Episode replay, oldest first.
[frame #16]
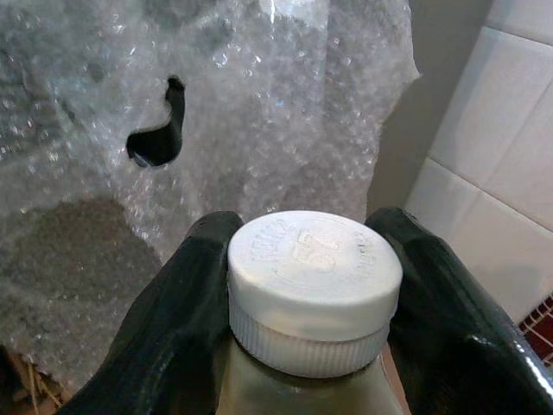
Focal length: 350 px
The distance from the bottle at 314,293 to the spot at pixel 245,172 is 127 millimetres.
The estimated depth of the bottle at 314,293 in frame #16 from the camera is 62 millimetres.
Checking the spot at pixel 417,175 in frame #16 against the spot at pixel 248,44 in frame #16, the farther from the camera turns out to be the spot at pixel 417,175 in frame #16.
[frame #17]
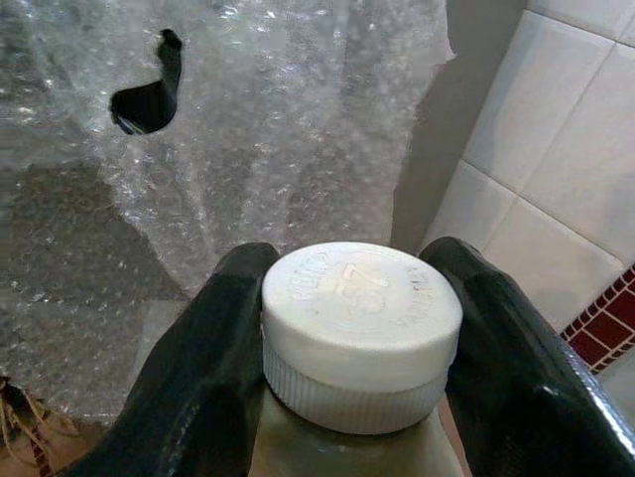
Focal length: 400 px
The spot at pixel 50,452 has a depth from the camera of 707 millimetres.
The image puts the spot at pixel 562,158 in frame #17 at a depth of 541 millimetres.
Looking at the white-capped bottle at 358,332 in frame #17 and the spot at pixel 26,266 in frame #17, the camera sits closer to the white-capped bottle at 358,332 in frame #17.
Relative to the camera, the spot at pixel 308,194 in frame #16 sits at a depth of 217 millimetres.
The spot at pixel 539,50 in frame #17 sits 518 millimetres from the camera.
